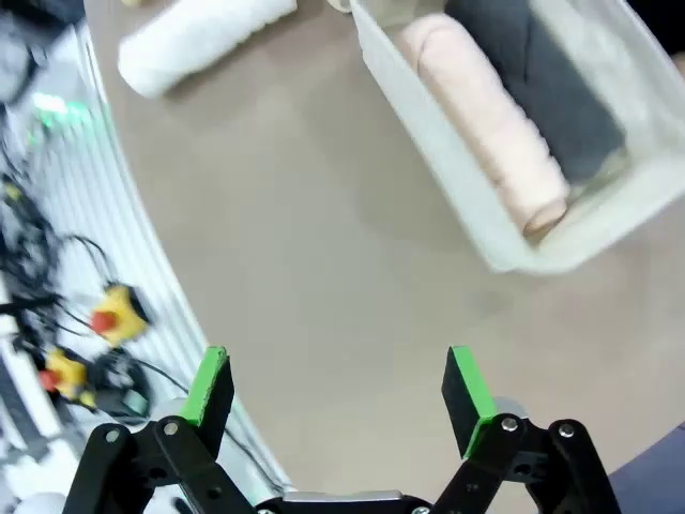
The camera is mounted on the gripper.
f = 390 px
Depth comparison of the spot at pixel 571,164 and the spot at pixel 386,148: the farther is the spot at pixel 386,148.
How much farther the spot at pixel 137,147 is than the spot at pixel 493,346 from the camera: 2.5 inches.
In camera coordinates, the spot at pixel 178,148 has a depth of 16.5 inches.
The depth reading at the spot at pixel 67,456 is 25.8 inches.
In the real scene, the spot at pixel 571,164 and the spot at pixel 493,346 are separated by 7.6 inches, point to point.
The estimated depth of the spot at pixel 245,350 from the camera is 16.5 inches.
